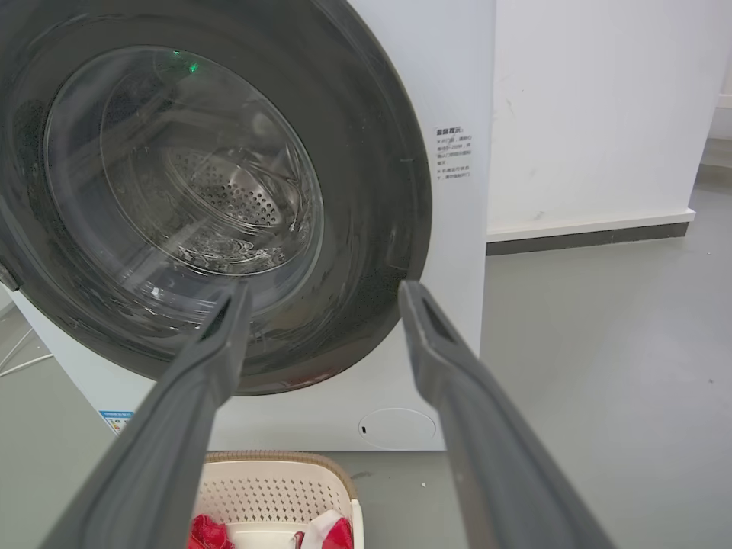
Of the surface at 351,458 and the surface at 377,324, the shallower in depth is the surface at 377,324.
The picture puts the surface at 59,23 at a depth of 10.5 inches.
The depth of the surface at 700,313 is 32.9 inches.
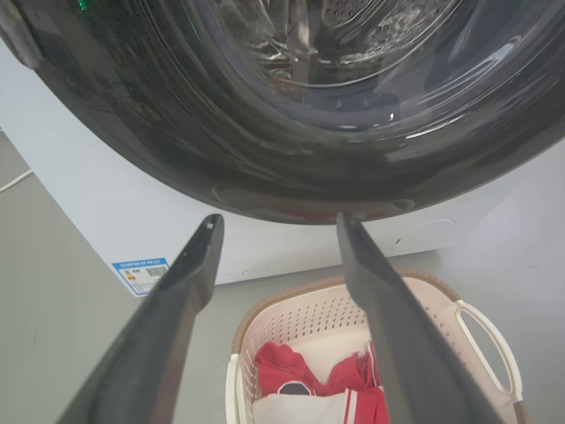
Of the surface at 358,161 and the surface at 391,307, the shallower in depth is the surface at 391,307.
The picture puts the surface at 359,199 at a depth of 12.7 inches.
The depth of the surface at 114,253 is 14.8 inches.
